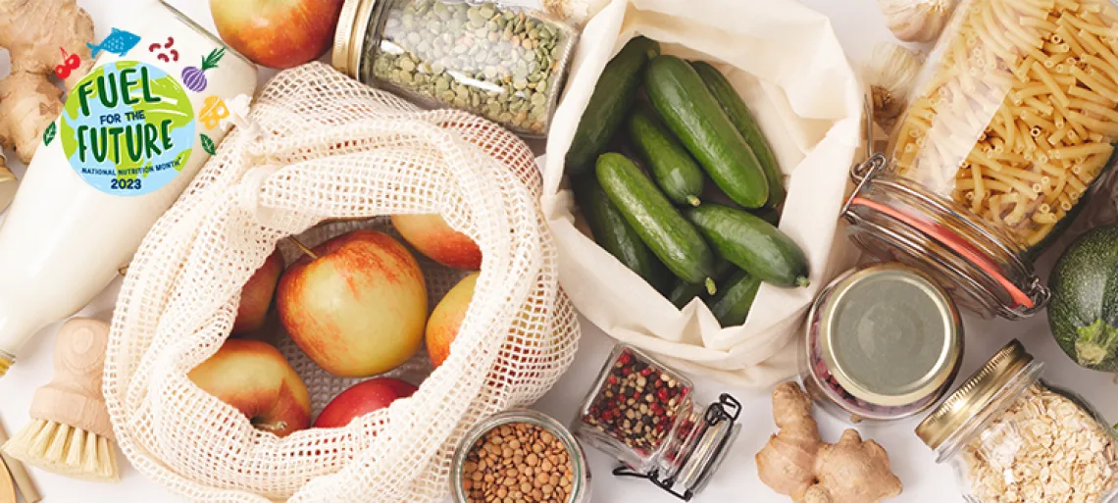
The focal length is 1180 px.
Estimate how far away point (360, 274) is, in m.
0.62
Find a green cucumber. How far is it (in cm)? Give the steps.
Location: (705, 129)
Edge pixels: (652, 59), (761, 206)
Apparent size = sqrt((761 - 652)^2 + (206 - 59)^2) = 183 px
Actual size: about 9.6 cm
Distance from the camera = focal length * actual size / apparent size = 1180 * 9.6 / 183 = 61.9 cm
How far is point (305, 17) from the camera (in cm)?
63.7
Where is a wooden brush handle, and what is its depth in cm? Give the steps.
Location: (77, 379)
Edge pixels: (72, 425), (84, 318)
Apparent size = sqrt((84 - 72)^2 + (425 - 318)^2) = 108 px
Actual size: about 5.9 cm
Distance from the camera = focal length * actual size / apparent size = 1180 * 5.9 / 108 = 64.5 cm
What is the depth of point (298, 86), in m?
0.66
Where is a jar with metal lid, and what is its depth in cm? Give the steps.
Location: (881, 344)
Edge pixels: (807, 392), (949, 297)
Apparent size = sqrt((949 - 807)^2 + (392 - 297)^2) = 171 px
Actual size: about 8.6 cm
Distance from the camera = focal length * actual size / apparent size = 1180 * 8.6 / 171 = 59.3 cm
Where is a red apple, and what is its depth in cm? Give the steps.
Location: (356, 304)
Edge pixels: (277, 298), (426, 309)
Apparent size = sqrt((426 - 277)^2 + (309 - 298)^2) = 149 px
Actual size: about 8.0 cm
Distance from the camera = focal length * actual size / apparent size = 1180 * 8.0 / 149 = 63.4 cm
